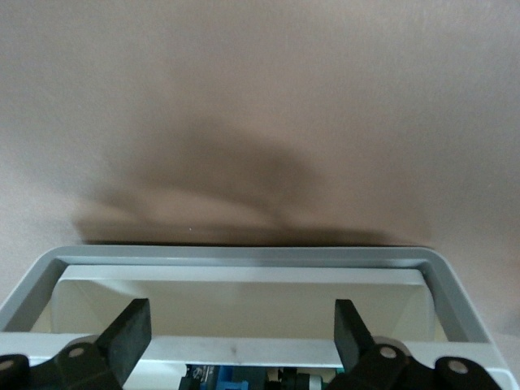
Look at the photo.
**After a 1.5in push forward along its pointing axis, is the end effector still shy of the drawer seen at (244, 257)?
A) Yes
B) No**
A) Yes

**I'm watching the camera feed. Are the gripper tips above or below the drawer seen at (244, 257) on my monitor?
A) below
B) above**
A) below

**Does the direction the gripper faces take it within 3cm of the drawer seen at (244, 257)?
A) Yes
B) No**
A) Yes

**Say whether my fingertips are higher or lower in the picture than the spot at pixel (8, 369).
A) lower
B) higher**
B) higher

